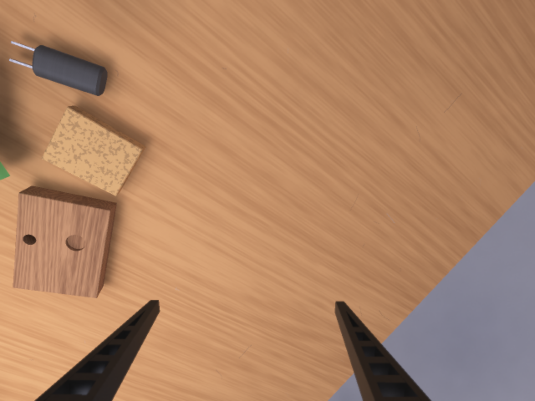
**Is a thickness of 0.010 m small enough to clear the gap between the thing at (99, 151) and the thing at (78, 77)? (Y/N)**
Y

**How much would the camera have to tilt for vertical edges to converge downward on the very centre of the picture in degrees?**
22

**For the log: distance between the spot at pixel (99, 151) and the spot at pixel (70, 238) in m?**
0.087

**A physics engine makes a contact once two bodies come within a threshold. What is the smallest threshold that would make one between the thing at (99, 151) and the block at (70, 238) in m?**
0.013

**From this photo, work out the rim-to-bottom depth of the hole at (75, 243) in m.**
0.004

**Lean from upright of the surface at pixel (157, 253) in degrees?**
90

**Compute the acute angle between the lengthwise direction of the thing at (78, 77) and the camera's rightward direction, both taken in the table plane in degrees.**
20

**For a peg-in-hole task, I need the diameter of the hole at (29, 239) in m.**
0.010

